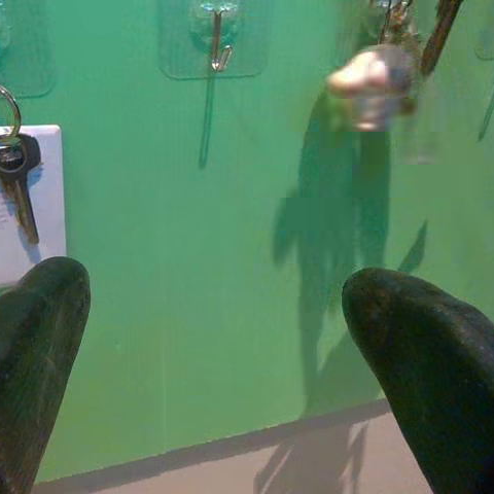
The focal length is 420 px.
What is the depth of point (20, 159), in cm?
19.1
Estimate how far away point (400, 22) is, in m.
0.211
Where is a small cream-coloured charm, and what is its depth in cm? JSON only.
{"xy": [374, 84], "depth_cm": 20.4}
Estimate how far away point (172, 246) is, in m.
0.249
